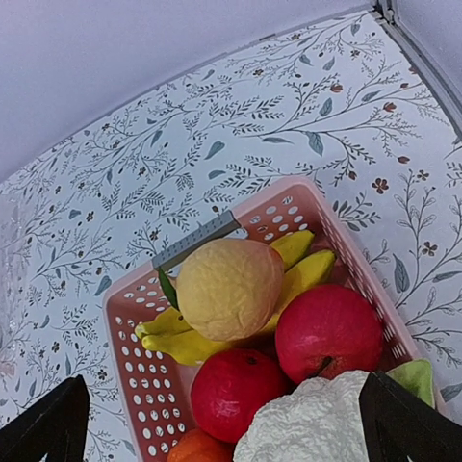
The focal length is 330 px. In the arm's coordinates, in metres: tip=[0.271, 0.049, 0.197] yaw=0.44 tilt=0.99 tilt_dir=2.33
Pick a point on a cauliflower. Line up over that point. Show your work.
Cauliflower: pixel (313, 423)
Going straight down, the gripper lands at: (300, 387)
Gap right in the picture ≈ 0.013 m
Gap up in the picture ≈ -0.019 m
Picture right, in the arm's axes = (cos(yaw), sin(yaw)) = (cos(0.44), sin(0.44)) = (0.905, 0.426)
Picture up, in the arm's axes = (-sin(yaw), cos(yaw)) = (-0.426, 0.905)
Move = gap right · picture right + gap up · picture up = 0.013 · (0.905, 0.426) + (-0.019) · (-0.426, 0.905) = (0.020, -0.012) m
New position = tip + move = (0.271, 0.049) + (0.020, -0.012) = (0.291, 0.037) m
Length of the move = √(0.020² + (-0.012)²) = 0.023 m
Lined up already (within 0.02 m)? 0.023 ≥ 0.02, so no
